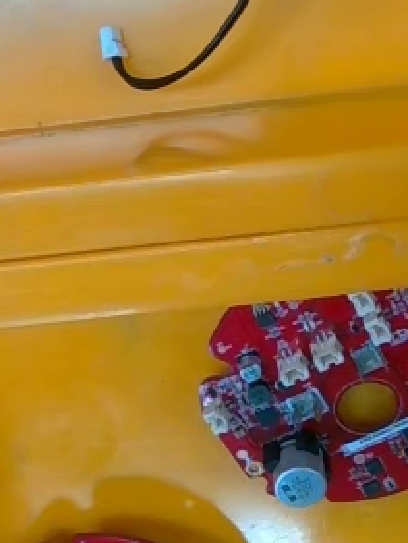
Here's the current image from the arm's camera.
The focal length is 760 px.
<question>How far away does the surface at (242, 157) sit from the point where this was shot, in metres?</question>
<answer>It's about 0.160 metres away.</answer>
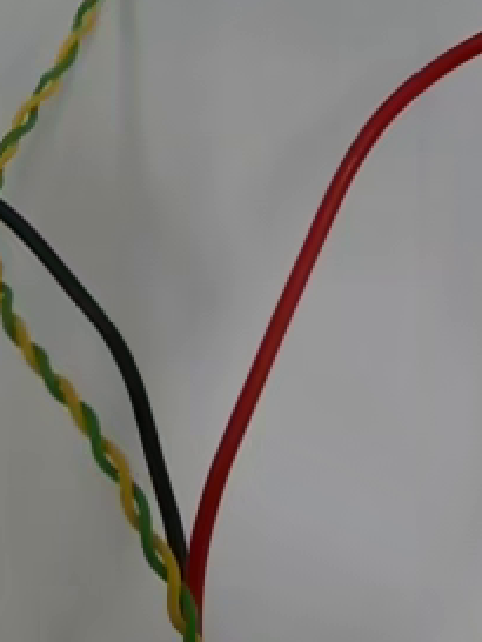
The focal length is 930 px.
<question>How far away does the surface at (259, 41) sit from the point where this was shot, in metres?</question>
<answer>It's about 0.121 metres away.</answer>
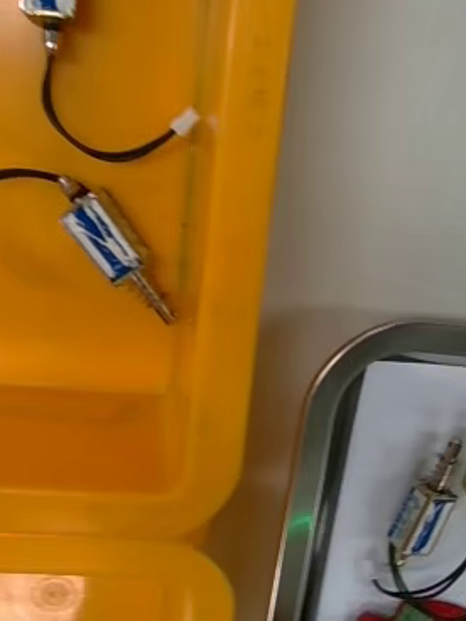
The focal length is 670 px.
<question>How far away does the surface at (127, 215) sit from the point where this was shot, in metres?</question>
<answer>It's about 0.238 metres away.</answer>
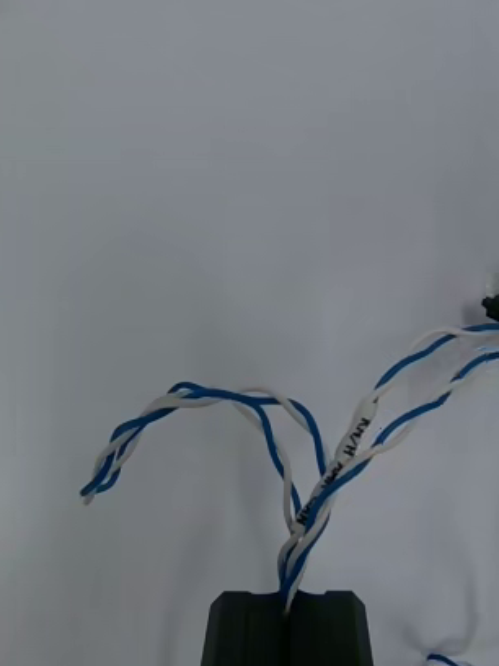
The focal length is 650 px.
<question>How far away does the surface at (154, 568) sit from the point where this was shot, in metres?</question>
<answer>It's about 0.147 metres away.</answer>
